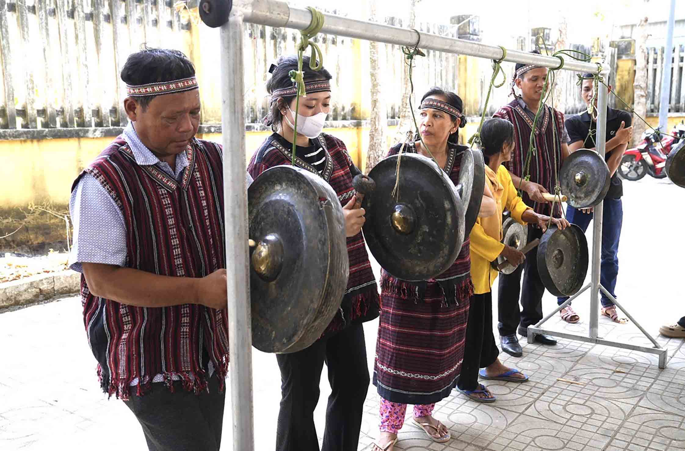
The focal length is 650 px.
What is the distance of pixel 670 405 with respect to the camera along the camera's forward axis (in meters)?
3.44

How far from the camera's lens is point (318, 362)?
2342 millimetres

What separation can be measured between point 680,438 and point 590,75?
2.39 meters

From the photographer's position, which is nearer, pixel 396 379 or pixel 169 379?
pixel 169 379

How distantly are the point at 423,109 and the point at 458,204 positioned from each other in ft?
2.95

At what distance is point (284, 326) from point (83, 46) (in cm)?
565

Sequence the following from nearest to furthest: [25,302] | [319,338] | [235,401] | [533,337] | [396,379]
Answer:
[235,401], [319,338], [396,379], [533,337], [25,302]

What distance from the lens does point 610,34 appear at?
63.6ft

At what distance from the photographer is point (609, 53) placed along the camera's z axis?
48.7ft

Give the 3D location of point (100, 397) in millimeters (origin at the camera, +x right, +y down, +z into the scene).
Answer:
(-1329, 942, 3568)

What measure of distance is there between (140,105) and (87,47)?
526 cm

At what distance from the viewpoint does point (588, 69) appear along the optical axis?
3.78m

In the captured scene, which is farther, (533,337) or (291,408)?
(533,337)

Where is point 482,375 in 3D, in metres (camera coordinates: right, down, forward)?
(0.82, 0.88, 3.82)

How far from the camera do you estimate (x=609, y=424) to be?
3.24 meters

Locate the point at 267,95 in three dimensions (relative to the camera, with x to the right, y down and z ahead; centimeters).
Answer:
(-29, -51, 253)

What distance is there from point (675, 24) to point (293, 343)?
2232 centimetres

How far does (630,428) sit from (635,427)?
0.03m

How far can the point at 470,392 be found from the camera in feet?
11.6

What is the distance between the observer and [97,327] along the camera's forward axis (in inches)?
67.6

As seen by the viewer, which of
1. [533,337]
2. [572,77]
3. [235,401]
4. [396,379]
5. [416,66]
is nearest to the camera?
[235,401]

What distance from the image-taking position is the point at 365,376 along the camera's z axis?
8.08 feet
